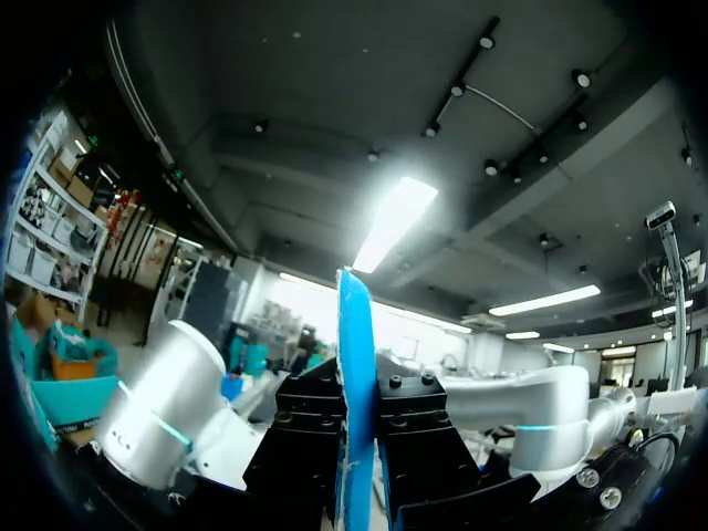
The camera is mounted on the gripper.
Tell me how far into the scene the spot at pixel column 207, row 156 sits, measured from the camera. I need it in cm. 226.6
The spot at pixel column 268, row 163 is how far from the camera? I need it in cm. 228.7
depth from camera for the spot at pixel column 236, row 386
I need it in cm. 120.2
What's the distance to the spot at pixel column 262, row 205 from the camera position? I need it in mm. 3494
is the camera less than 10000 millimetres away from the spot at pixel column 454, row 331 yes
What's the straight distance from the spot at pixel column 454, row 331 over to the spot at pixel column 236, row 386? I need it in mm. 4800
